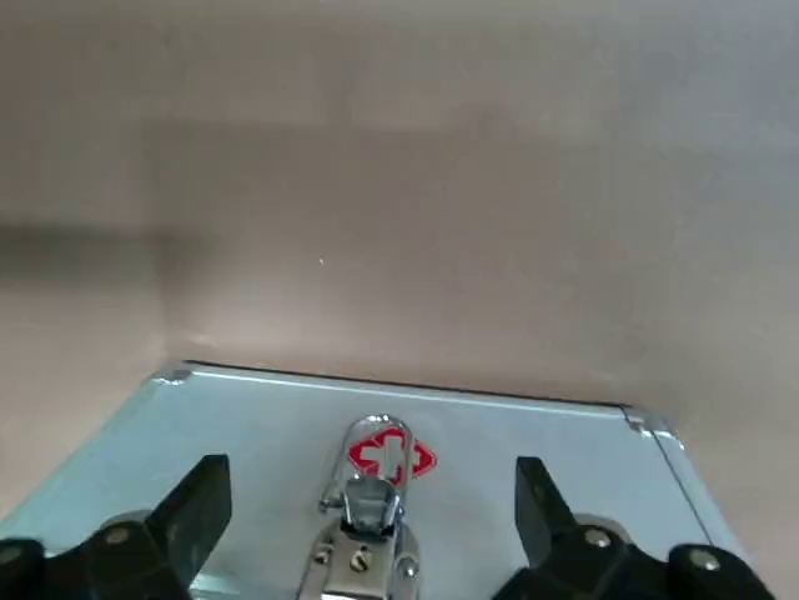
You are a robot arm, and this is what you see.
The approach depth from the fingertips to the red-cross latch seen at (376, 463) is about 3 cm.
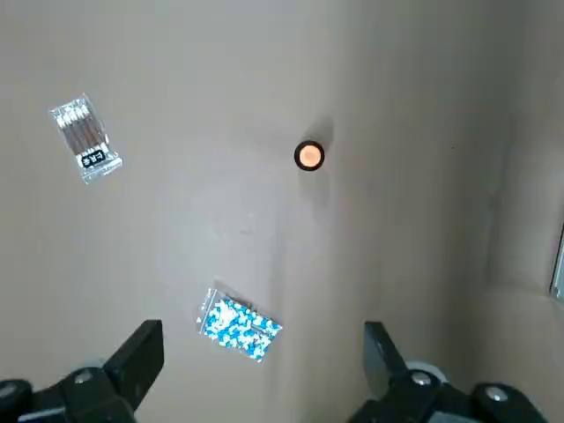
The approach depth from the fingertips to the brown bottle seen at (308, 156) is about 33 cm.
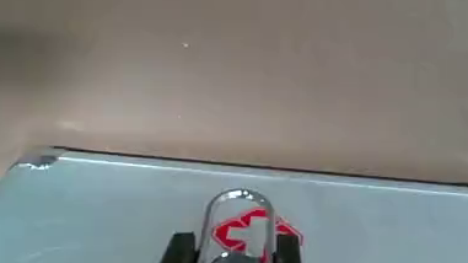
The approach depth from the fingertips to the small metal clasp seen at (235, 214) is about 3 cm.
